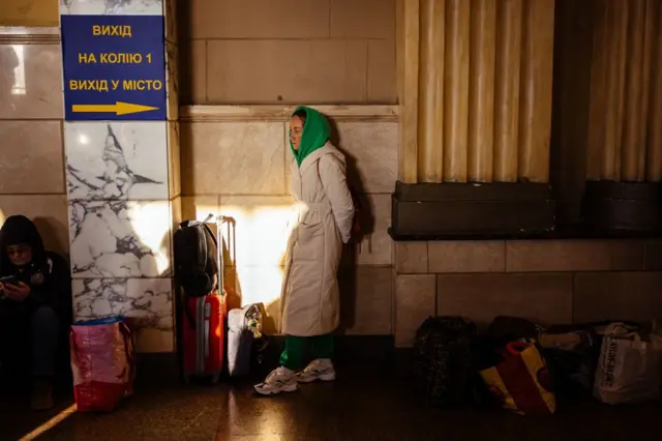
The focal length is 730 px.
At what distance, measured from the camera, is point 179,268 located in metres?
4.79

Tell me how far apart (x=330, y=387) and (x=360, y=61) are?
7.46 feet

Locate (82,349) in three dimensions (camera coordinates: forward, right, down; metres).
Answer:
(4.45, -1.52, 0.79)

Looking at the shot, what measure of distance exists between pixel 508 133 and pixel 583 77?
862 mm

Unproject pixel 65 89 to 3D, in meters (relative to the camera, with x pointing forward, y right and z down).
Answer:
(4.65, -1.70, -0.84)

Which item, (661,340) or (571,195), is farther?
(571,195)

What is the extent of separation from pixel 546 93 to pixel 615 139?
0.67 metres

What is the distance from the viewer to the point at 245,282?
17.2ft

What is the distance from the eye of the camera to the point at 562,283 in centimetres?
484

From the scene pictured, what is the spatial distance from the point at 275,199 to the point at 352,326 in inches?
42.5

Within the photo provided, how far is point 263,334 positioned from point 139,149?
152cm

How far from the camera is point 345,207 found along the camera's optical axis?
4.73 m

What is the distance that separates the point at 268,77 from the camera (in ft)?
16.9

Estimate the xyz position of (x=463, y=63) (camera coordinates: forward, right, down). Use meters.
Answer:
(4.77, 0.87, -1.03)

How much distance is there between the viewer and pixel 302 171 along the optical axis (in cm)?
484

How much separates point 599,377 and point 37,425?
11.1 feet

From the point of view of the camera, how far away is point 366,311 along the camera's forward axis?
17.3 ft

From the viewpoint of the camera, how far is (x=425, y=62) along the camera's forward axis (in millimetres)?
4809

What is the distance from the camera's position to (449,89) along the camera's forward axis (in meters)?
4.83
